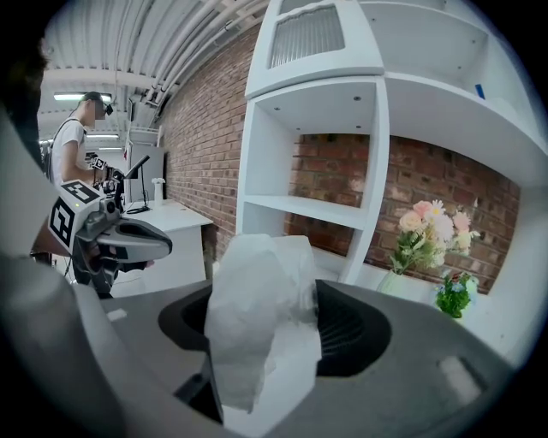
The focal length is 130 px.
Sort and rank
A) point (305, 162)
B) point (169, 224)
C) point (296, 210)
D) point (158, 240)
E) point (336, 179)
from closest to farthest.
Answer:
1. point (158, 240)
2. point (296, 210)
3. point (336, 179)
4. point (305, 162)
5. point (169, 224)

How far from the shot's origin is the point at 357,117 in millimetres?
232

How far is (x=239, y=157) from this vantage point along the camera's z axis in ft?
2.34

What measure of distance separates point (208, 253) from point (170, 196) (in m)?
1.18

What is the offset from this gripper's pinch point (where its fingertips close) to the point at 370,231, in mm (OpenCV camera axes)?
(153, -31, 59)

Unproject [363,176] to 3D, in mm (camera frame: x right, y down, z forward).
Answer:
(327, -144, 397)

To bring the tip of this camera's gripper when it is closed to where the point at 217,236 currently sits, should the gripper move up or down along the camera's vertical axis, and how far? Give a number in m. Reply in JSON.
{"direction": "down", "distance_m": 0.103}

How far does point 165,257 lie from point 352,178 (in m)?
1.07

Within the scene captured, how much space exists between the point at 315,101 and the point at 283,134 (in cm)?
16.6

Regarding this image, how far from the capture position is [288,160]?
43.1 centimetres

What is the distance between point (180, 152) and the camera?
1229 millimetres

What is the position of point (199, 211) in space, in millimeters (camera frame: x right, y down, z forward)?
(-667, -44, 1084)

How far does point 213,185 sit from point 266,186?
27.26 inches

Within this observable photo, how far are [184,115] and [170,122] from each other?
0.68 m

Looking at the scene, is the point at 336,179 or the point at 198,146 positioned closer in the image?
the point at 336,179

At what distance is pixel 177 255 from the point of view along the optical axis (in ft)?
2.38

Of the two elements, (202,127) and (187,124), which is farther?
(187,124)

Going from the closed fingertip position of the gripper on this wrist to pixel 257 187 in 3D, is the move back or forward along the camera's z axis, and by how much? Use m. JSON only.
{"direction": "forward", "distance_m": 0.228}

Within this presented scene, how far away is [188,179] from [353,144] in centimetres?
135.9

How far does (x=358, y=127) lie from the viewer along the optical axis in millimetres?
272

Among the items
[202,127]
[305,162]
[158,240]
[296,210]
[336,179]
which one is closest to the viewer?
[158,240]

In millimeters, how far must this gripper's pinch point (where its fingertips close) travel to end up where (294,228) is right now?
490

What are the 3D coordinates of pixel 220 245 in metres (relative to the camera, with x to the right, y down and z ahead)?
(-0.404, 0.223, 0.954)

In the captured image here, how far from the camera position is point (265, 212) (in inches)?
15.17

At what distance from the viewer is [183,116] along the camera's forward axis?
3.740ft

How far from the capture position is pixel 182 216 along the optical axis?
3.059 feet

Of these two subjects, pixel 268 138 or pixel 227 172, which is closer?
pixel 268 138
